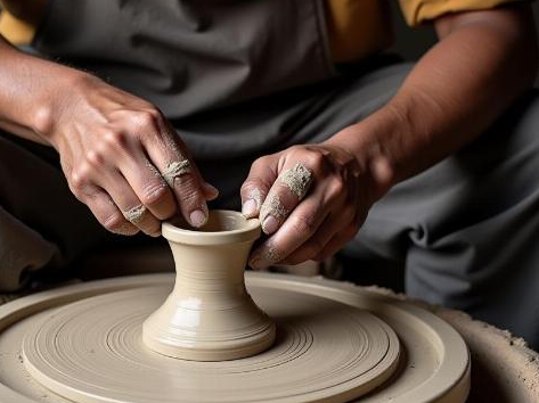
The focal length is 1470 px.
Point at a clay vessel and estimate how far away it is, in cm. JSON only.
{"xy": [210, 294], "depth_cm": 158.3}
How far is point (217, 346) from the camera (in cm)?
155.0
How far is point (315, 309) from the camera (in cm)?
170.6
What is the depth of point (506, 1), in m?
2.015
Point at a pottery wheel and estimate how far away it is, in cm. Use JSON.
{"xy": [161, 377], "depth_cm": 151.3}
